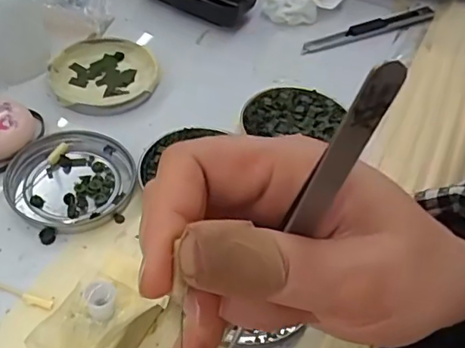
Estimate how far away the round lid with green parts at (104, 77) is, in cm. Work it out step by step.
Edges: (48, 76), (159, 76)
True size across the view ≈ 8.4 cm
Size in the image = 159 - 48 = 111 px
Focal length ≈ 520 px
Depth = focal length × true size / size in the image = 520 × 8.4 / 111 = 39.4 cm
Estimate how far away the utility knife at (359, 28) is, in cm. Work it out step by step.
Edges: (302, 47), (434, 12)
True size across the view ≈ 11.5 cm
Size in the image = √((434 - 302)² + (47 - 12)²) = 137 px
Depth = focal length × true size / size in the image = 520 × 11.5 / 137 = 43.6 cm
